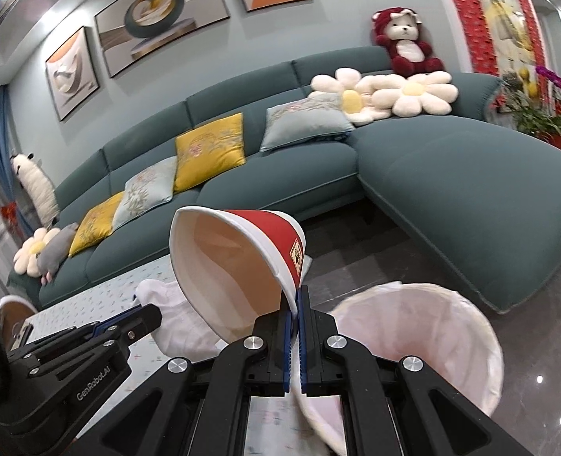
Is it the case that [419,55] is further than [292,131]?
Yes

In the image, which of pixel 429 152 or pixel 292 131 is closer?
pixel 429 152

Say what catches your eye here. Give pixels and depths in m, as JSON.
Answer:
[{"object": "white-lined bin", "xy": [420, 348], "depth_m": 0.327}, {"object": "red paper cup", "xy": [239, 262], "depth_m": 0.127}]

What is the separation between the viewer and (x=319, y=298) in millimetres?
849

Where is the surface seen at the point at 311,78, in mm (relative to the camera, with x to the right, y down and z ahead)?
(180, -932, 1302)

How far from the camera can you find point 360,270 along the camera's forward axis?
88.6cm

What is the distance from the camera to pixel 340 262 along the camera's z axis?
96.1 cm

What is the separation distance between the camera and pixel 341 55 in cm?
125.1

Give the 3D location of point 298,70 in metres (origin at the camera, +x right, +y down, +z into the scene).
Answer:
(0.100, -0.989, 1.301)

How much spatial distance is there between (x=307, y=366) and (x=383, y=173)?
0.718m

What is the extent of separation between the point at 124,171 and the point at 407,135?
1.621 metres

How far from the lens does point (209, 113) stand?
1340mm

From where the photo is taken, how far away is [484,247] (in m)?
0.332

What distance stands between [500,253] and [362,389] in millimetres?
444

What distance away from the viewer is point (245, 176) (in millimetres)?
963

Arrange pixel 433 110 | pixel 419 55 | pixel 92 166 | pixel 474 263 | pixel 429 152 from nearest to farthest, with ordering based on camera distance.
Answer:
pixel 474 263 < pixel 429 152 < pixel 433 110 < pixel 419 55 < pixel 92 166

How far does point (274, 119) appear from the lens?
112.2 cm

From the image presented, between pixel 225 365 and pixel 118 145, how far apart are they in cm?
179.0
